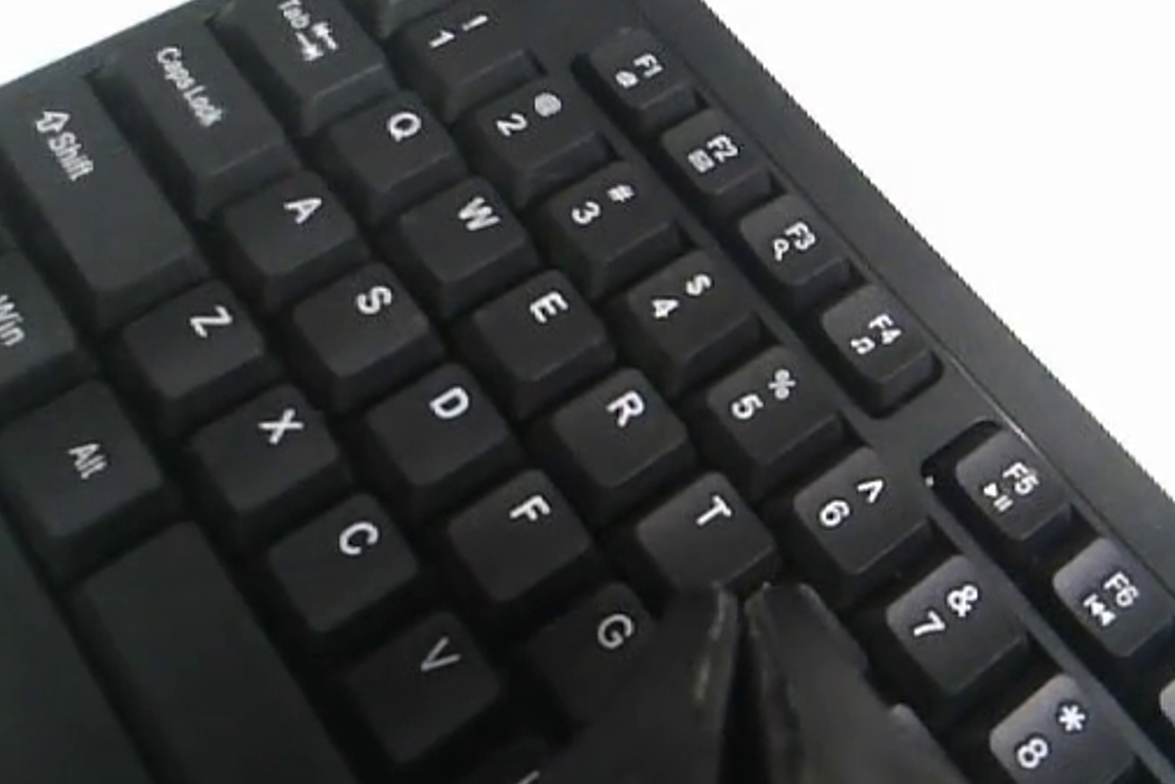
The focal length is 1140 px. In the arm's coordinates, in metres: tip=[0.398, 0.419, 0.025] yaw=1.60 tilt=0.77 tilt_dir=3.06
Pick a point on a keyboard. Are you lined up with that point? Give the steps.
Keyboard: pixel (443, 317)
Going straight down, the gripper lands at: (718, 752)
Gap right in the image ≈ -0.038 m
Gap up in the image ≈ 0.058 m
Image right, in the arm's axes = (cos(yaw), sin(yaw)) = (cos(1.60), sin(1.60)) = (-0.029, 1.000)
Image up, in the arm's axes = (-sin(yaw), cos(yaw)) = (-1.000, -0.029)
Move = gap right · image right + gap up · image up = -0.038 · (-0.029, 1.000) + 0.058 · (-1.000, -0.029) = (-0.057, -0.040) m
Target = tip + move = (0.398, 0.419) + (-0.057, -0.040) = (0.341, 0.379) m
Length of the move = √((-0.057)² + (-0.040)²) = 0.070 m
Lined up (within 0.02 m)? 0.070 ≥ 0.02, so no
